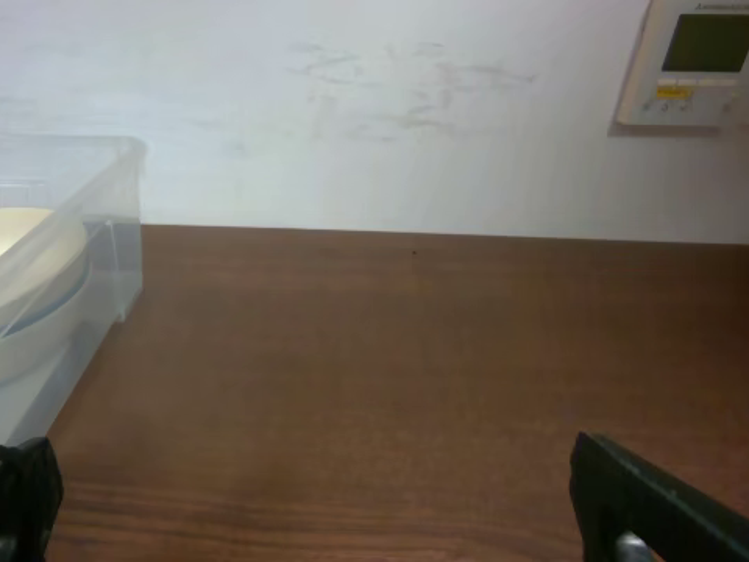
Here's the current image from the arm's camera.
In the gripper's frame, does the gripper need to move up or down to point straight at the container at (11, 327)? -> down
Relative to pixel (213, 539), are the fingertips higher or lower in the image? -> higher
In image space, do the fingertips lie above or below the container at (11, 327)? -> below
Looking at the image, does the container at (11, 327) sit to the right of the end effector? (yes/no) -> no
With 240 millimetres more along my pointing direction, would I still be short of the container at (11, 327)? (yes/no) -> no
